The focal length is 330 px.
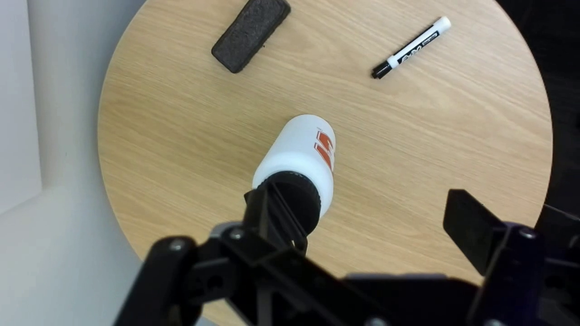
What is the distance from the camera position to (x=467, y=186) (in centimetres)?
53.7

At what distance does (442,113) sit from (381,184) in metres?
0.15

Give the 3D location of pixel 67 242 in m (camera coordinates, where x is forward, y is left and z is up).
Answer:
(0.601, 0.406, -0.142)

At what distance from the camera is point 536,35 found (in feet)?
4.21

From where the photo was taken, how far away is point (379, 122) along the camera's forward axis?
519mm

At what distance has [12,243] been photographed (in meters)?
0.49

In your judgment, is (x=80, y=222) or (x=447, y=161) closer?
(x=447, y=161)

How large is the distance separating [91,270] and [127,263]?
148mm

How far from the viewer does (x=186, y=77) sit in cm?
53.3

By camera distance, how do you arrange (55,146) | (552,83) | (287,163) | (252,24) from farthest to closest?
(552,83), (55,146), (252,24), (287,163)

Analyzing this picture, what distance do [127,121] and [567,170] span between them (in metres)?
1.71

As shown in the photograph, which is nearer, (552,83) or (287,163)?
(287,163)

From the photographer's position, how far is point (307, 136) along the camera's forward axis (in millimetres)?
416

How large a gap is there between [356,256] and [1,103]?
567 mm

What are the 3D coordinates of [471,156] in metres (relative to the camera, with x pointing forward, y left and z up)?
(0.519, -0.280, 0.012)

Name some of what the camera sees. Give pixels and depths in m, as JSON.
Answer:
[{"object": "dark eraser", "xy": [250, 34], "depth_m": 0.473}, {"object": "lid", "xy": [302, 194], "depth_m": 0.313}]

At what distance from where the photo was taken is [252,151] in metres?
0.56

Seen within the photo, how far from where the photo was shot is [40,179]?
495mm
